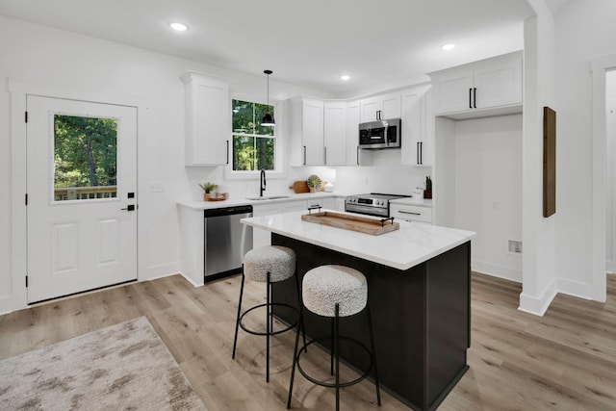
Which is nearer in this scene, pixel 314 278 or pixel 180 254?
pixel 314 278

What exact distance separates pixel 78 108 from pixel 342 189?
4026mm

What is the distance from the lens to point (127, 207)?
3830 millimetres

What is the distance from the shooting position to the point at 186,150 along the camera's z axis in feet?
13.8

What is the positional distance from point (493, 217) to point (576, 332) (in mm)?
1683

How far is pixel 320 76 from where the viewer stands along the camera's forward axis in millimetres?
5000

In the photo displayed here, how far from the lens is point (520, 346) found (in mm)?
2486

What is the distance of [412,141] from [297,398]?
3.62 m

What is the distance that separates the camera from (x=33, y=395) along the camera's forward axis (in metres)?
1.97

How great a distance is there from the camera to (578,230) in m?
3.40

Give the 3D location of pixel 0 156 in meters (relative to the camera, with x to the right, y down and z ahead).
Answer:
(-2.87, -0.46, 3.06)

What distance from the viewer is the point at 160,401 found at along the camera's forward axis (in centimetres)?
191

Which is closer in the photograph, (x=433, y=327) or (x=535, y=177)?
(x=433, y=327)

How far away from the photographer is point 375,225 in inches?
90.1

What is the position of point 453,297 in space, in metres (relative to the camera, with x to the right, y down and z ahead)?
(0.92, 0.58, 2.07)

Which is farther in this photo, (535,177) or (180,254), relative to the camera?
(180,254)

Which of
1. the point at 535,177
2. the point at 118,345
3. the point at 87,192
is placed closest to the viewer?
the point at 118,345

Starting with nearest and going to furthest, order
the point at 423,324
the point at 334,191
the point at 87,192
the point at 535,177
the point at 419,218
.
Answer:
the point at 423,324
the point at 535,177
the point at 87,192
the point at 419,218
the point at 334,191

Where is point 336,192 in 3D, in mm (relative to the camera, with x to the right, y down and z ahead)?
(500, -220, 5766)

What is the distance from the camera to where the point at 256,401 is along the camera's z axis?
1.92m

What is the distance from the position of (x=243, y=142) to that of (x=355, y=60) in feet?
6.47

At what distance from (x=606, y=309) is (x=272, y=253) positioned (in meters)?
3.29

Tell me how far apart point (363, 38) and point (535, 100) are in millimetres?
1817
